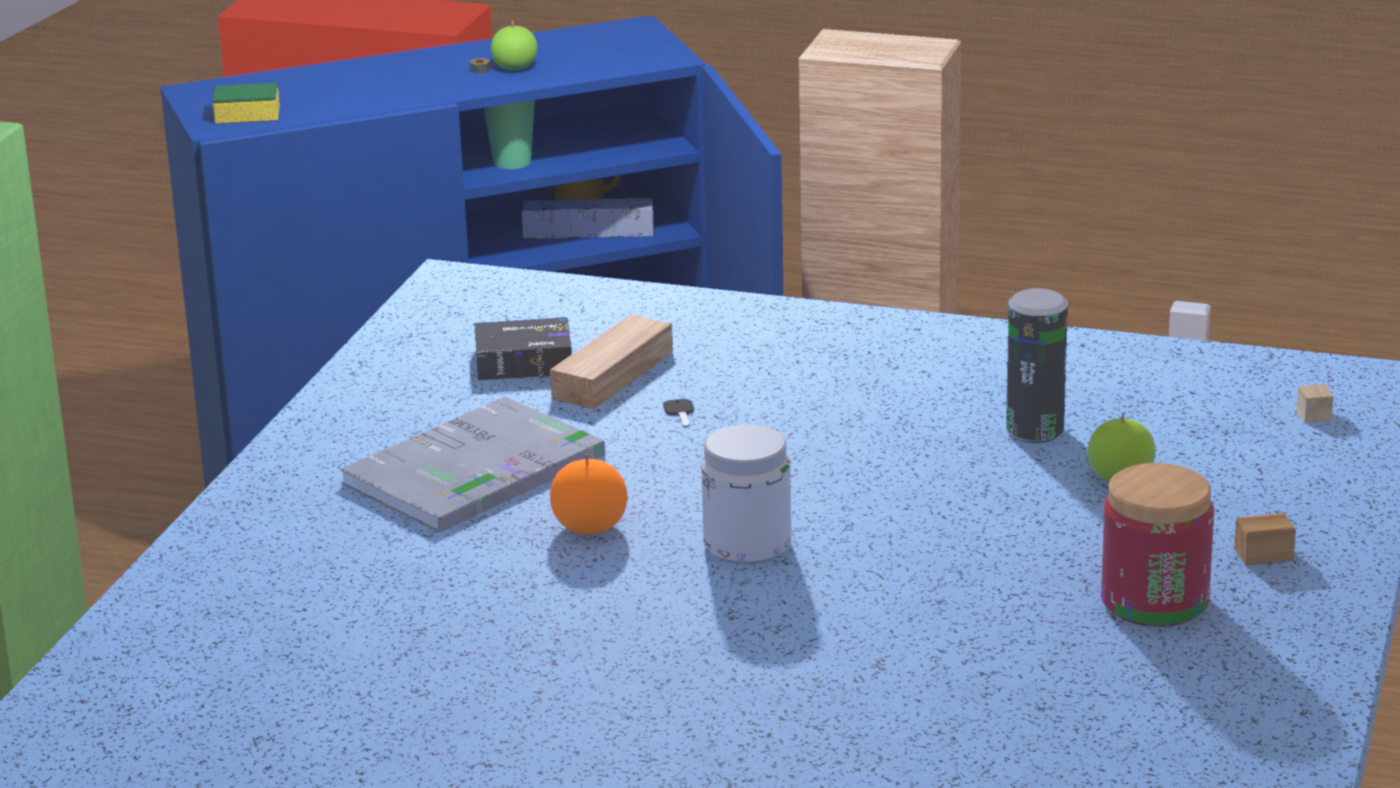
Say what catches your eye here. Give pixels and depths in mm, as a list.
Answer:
- block (1314, 403): 2770 mm
- box (521, 347): 2899 mm

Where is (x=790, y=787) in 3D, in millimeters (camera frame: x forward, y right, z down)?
(2264, 68, 294)

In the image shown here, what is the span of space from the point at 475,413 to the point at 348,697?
18.67 inches

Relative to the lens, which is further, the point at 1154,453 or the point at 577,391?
the point at 577,391

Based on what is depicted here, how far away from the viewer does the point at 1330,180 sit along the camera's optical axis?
5651 mm

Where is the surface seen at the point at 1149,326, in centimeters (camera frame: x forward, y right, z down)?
(509.8, 75.5, -11.3)

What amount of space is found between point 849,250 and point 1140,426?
153.7 cm

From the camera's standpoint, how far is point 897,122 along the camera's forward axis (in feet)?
13.36

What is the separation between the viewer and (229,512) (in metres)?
2.68

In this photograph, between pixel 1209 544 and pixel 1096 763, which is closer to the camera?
pixel 1096 763

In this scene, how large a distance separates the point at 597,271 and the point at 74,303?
3.704 feet

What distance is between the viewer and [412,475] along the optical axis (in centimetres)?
270.0

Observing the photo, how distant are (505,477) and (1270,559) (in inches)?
26.41

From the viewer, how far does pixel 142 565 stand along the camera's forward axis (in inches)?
102.18

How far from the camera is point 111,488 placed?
4.67m

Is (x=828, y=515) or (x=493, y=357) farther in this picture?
(x=493, y=357)

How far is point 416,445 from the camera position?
275.3cm

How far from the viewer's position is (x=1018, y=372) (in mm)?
2728
